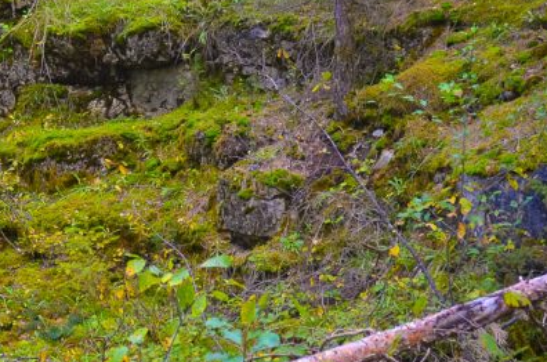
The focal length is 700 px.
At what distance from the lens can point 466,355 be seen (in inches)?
169

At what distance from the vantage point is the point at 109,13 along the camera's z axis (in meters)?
10.1

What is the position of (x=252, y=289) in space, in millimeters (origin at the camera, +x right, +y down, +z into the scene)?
(-212, 882, 6029)

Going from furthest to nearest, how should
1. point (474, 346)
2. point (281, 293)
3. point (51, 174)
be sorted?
point (51, 174)
point (281, 293)
point (474, 346)

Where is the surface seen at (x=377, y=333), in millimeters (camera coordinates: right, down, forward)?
(451, 694, 3551)

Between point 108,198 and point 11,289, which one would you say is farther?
point 108,198

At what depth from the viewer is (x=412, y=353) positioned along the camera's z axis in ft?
12.2

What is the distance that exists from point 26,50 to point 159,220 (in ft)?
14.5

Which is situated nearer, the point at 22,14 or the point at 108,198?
the point at 108,198

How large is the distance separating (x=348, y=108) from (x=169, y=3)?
3.72 meters

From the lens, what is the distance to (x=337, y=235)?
20.9ft

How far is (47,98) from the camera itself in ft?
33.4

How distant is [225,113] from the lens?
29.2 ft

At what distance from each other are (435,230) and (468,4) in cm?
437

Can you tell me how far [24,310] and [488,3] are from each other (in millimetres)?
6105

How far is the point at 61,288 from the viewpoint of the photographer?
22.5 ft

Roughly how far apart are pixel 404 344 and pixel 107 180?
6.04 meters

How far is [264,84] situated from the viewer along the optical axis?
901 cm

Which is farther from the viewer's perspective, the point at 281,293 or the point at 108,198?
the point at 108,198

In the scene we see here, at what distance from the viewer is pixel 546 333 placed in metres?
4.09

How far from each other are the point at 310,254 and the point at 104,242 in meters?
2.52

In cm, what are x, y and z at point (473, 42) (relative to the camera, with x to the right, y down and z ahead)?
(206, -150, 787)

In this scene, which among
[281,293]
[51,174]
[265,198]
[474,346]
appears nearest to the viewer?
[474,346]
